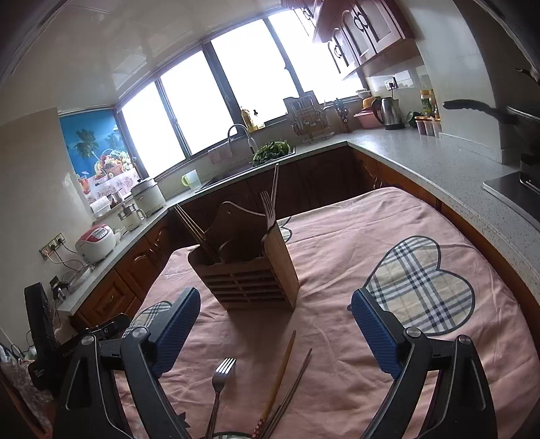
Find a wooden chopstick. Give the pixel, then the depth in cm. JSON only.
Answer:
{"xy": [282, 370], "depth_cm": 23.3}

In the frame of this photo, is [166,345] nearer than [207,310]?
Yes

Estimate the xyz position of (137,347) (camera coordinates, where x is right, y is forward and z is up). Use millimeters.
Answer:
(-54, 59, -45)

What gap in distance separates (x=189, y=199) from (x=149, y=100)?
59.70 inches

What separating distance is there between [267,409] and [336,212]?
486 mm

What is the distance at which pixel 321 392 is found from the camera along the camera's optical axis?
0.188m

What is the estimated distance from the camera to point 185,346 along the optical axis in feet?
1.043

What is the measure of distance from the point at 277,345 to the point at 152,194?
1748mm

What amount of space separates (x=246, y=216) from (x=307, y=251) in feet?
0.595

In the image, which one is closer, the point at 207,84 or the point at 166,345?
the point at 166,345

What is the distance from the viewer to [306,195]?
1.383 meters

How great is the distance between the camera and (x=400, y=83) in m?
0.964

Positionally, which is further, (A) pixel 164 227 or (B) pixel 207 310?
(A) pixel 164 227

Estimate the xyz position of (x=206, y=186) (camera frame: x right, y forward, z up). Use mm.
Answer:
(-563, 1621, 368)

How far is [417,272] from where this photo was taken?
0.269 m

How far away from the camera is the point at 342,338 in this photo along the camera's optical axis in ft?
0.809

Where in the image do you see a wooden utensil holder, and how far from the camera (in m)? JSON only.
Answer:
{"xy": [250, 270], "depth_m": 0.298}

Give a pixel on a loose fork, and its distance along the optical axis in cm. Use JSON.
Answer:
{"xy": [221, 370], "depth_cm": 25.0}

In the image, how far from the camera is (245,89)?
5.521 ft

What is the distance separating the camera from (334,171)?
4.164 feet
